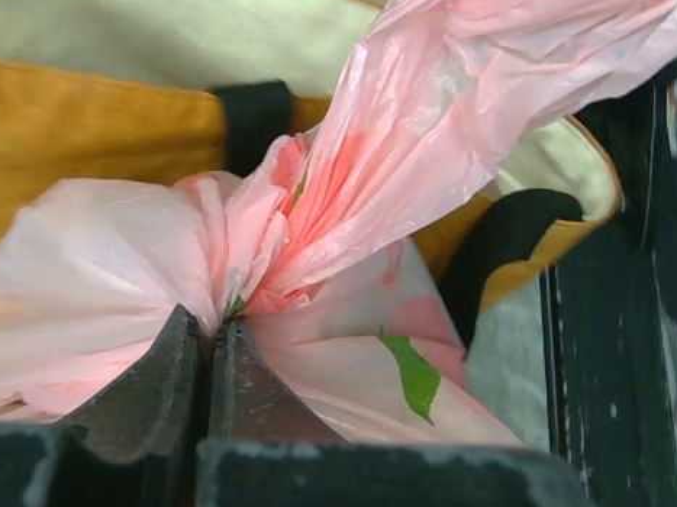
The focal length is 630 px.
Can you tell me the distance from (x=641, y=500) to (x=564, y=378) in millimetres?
79

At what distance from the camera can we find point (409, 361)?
15.9 cm

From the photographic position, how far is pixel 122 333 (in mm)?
138

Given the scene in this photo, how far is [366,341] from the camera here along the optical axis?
0.506 feet

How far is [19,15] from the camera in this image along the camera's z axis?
0.273 meters

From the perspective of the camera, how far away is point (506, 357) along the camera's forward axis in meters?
0.435

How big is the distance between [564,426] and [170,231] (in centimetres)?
34.9

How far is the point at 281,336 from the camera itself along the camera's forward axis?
14.2cm

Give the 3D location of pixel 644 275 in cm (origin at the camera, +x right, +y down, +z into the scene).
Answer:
(19.9, 1.5, 44.8)

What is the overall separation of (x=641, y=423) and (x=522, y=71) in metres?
0.340

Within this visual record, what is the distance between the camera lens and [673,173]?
0.470 metres

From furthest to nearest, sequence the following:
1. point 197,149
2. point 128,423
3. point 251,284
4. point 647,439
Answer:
1. point 647,439
2. point 197,149
3. point 251,284
4. point 128,423

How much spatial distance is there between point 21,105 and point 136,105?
41 millimetres

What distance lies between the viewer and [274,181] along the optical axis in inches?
5.59

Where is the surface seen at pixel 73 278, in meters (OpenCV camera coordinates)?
(-0.065, 0.006, 0.145)

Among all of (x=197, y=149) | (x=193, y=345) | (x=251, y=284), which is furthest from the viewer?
(x=197, y=149)

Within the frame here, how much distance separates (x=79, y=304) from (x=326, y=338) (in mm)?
61

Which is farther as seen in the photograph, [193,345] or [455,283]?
[455,283]

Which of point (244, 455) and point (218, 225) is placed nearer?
point (244, 455)

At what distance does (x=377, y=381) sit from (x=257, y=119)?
127 millimetres

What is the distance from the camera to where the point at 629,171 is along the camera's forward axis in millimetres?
464

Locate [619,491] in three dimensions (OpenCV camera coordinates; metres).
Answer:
(0.166, 0.143, 0.404)
